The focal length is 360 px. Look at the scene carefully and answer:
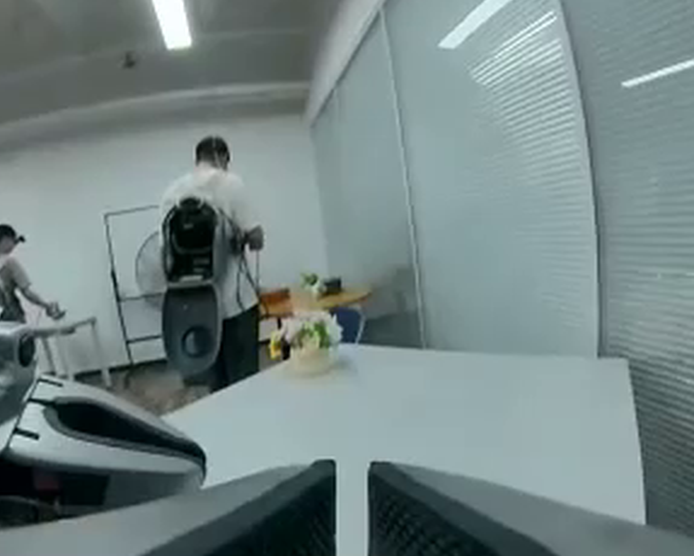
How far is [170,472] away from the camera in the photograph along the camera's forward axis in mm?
170

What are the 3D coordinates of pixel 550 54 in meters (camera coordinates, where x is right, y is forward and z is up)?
(0.580, 0.886, 0.649)

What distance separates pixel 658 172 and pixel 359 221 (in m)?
2.33

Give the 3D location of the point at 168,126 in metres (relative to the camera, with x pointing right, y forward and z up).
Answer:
(-2.059, 3.844, 1.754)

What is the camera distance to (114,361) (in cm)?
373.1

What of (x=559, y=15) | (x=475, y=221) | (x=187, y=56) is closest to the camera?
(x=559, y=15)

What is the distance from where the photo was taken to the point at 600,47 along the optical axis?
72.2cm

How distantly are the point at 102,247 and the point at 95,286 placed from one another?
1.458 ft

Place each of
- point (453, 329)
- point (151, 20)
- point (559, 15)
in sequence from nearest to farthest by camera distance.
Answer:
point (559, 15), point (453, 329), point (151, 20)

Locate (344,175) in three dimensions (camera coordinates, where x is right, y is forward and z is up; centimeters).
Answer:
(-2.2, 311.6, 89.2)

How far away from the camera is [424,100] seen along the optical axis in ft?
5.35

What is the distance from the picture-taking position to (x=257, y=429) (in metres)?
0.77

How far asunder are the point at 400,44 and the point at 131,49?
2823 millimetres

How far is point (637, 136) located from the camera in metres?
0.70

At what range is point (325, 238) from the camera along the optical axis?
420.8 cm

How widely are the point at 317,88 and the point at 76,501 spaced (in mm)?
3818

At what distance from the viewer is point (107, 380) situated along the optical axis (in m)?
3.49

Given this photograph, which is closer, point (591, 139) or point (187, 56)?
point (591, 139)

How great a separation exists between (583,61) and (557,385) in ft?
2.72

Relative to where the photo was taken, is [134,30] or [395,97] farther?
[134,30]

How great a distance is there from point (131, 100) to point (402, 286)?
335.9 cm

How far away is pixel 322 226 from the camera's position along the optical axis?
4237mm

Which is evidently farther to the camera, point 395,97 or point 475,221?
point 395,97
